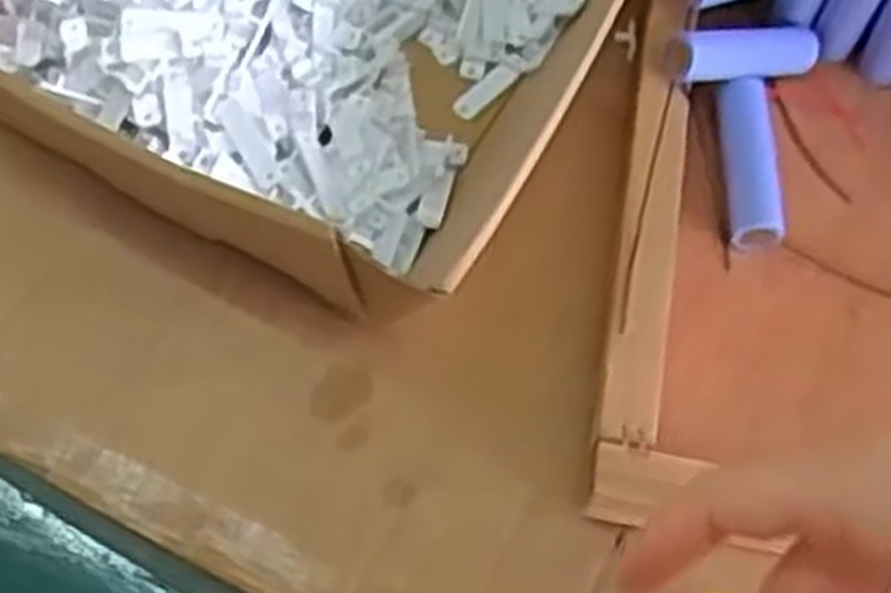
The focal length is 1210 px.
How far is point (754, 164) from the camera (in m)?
0.445
